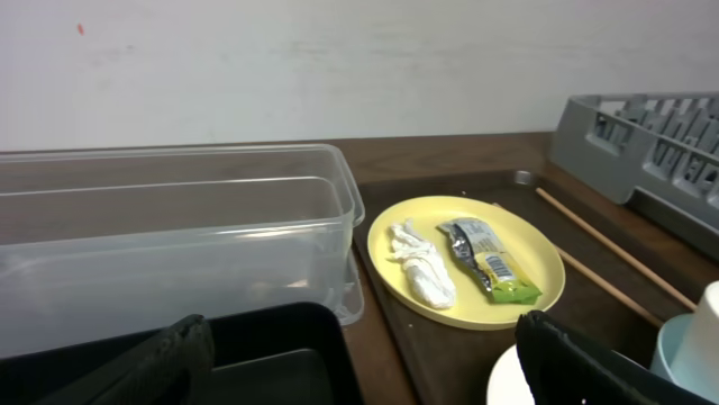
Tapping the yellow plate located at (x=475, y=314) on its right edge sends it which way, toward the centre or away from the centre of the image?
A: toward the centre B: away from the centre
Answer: A
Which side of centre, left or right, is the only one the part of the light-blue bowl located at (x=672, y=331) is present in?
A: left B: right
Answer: B
